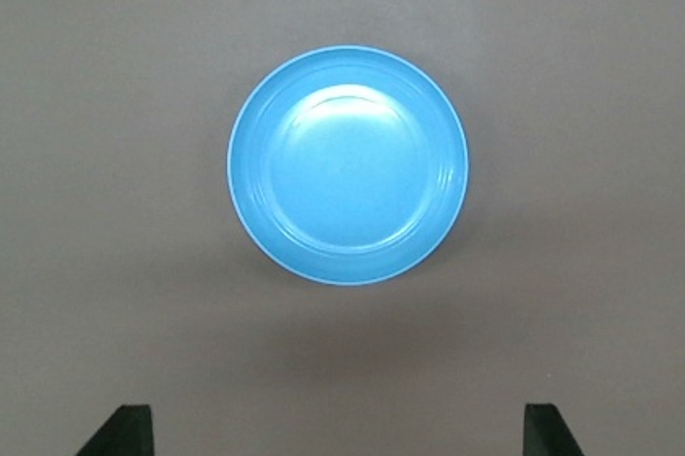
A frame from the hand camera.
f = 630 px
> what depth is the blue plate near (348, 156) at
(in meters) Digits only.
0.533
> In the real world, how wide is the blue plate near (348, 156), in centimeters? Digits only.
19.6
